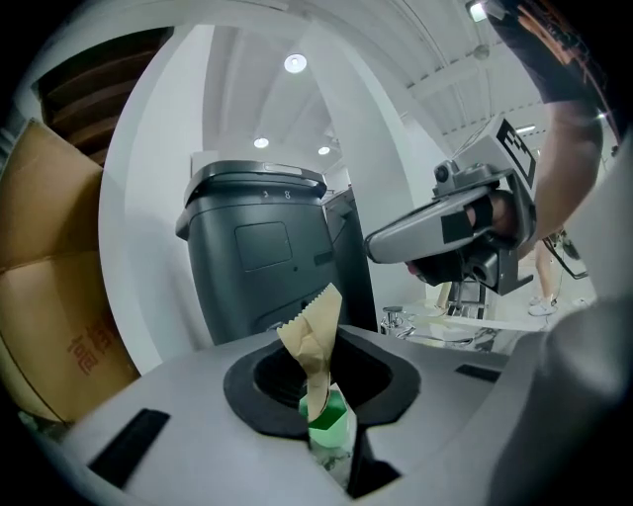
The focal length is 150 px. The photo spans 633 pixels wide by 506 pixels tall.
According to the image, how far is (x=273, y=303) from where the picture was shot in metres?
0.407

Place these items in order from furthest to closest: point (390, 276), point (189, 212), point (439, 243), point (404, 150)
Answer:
point (390, 276), point (404, 150), point (189, 212), point (439, 243)

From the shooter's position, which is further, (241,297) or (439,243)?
(241,297)

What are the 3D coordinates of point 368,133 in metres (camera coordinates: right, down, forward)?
(0.202, -0.455, 0.478)

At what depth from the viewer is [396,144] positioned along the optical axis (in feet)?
1.346

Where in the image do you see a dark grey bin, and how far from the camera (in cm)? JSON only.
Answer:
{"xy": [259, 248], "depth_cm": 40.8}

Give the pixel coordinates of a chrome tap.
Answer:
(395, 319)

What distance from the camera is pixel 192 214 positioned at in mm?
338

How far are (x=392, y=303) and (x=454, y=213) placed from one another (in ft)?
1.968

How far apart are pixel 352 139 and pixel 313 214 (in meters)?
0.378

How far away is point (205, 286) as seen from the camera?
1.117 feet

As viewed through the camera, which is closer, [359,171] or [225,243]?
[225,243]

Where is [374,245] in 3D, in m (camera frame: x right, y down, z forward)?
(0.041, -0.003, 0.103)

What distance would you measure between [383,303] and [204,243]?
0.701 m

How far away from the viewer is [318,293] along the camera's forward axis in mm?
522

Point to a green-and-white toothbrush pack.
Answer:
[328,432]

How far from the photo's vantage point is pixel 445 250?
82 millimetres

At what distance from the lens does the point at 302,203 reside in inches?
20.93

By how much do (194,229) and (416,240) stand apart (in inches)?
18.69

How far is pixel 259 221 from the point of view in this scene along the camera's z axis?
1.367ft
